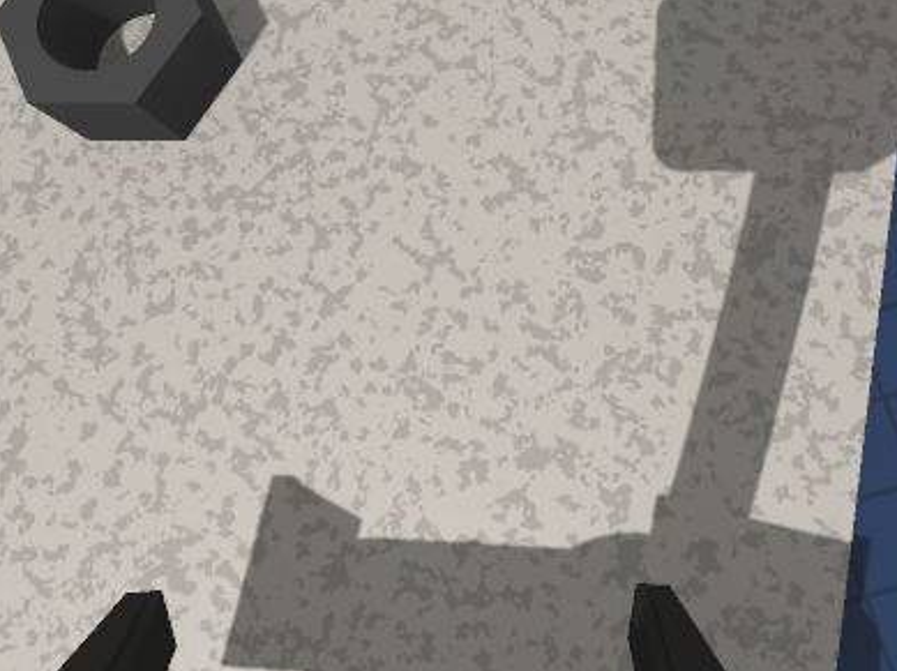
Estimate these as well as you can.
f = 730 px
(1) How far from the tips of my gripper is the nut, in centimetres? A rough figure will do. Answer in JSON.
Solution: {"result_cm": 14}
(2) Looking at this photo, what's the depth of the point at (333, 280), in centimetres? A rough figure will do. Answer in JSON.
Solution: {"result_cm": 15}
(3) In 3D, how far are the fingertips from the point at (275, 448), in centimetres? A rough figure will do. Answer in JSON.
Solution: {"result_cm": 5}
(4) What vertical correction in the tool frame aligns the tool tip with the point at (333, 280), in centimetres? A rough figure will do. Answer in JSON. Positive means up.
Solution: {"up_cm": 3}
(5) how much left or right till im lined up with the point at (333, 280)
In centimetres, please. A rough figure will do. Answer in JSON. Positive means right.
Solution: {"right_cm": -2}
